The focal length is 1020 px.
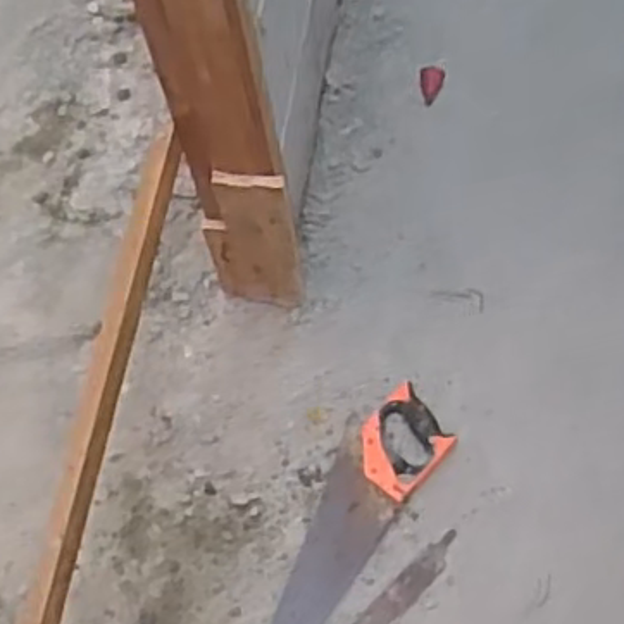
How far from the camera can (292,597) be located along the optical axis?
4.207 ft

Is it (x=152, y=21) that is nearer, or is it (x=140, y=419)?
(x=152, y=21)

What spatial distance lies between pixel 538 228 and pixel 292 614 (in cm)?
69.4

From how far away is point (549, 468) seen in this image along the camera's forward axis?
1.305 meters

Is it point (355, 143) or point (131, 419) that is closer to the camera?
point (131, 419)

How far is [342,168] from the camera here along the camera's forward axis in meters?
1.621

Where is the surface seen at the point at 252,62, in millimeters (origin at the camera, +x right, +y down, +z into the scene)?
(-64, -277, 1162)

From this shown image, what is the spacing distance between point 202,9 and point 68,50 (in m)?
0.868

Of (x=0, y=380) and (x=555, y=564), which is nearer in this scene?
(x=555, y=564)

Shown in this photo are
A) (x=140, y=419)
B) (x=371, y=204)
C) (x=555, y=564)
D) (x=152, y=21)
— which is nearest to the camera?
(x=152, y=21)

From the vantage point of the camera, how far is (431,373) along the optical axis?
1.418 meters

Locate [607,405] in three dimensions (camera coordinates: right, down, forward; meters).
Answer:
(0.396, 0.126, 1.337)

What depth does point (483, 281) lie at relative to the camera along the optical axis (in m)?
1.501

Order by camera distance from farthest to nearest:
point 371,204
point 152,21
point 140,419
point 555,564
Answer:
point 371,204
point 140,419
point 555,564
point 152,21

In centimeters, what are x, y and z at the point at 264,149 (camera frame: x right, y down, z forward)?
(-5.4, -19.1, 122.4)

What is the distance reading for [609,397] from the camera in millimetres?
1344

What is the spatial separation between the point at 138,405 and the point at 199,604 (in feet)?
0.980

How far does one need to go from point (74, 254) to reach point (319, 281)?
381 mm

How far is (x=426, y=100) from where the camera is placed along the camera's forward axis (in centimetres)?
168.2

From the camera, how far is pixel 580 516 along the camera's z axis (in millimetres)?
1264

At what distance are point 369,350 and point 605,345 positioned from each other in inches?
13.14

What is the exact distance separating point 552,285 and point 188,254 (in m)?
0.546

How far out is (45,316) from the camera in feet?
5.016
